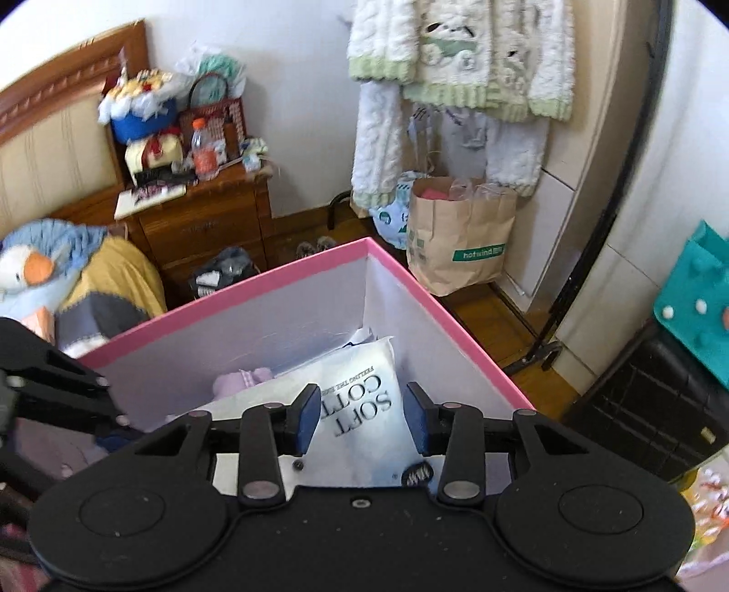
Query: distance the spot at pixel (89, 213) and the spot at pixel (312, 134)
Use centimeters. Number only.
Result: 86.8
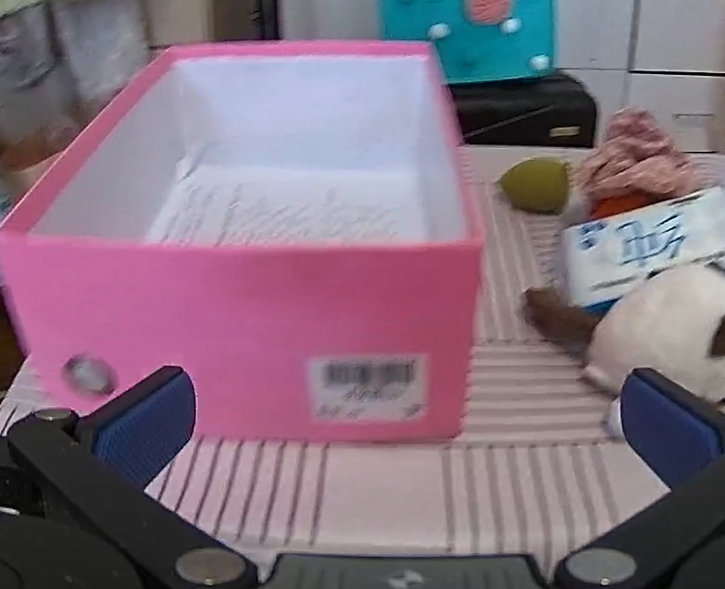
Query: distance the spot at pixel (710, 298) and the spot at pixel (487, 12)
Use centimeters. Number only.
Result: 83.0
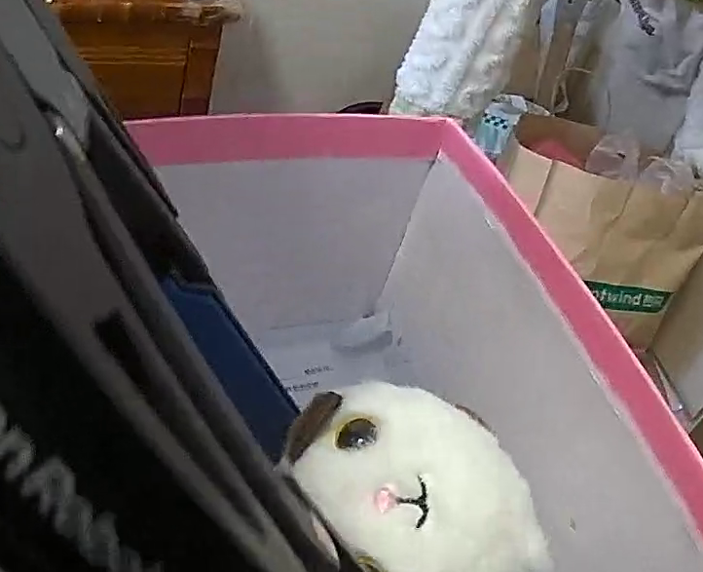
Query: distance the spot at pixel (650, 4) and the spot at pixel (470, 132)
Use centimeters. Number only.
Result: 46.1
